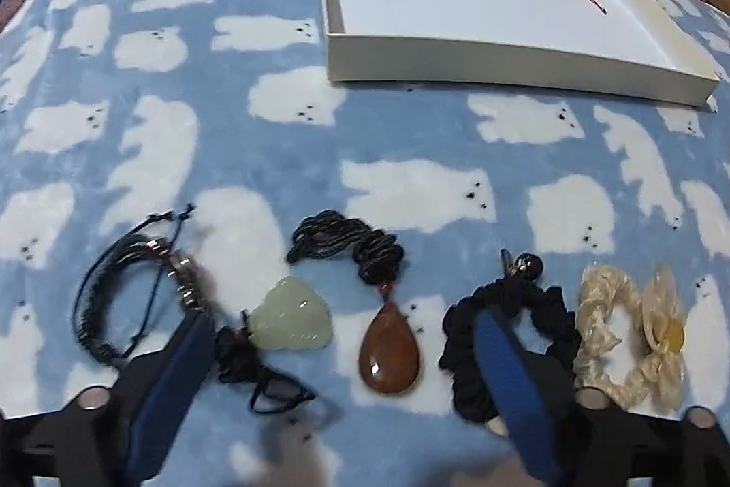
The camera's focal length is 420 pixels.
- Plotting raw top-origin pixel (x, y) centers on a standard y-up chart, which point sits nearer the chart's bottom, the cream flower scrunchie seen at [605, 287] or the brown teardrop pendant?
- the cream flower scrunchie
- Which side of the brown teardrop pendant, left or right in the camera view, faces away from the black scrunchie seen at [510, 293]?
- left
- Suppose the brown teardrop pendant stays put and the black scrunchie seen at [510, 293] gets nudged toward it. Seen from the camera, does the black scrunchie seen at [510, 293] slide left or right?
- left
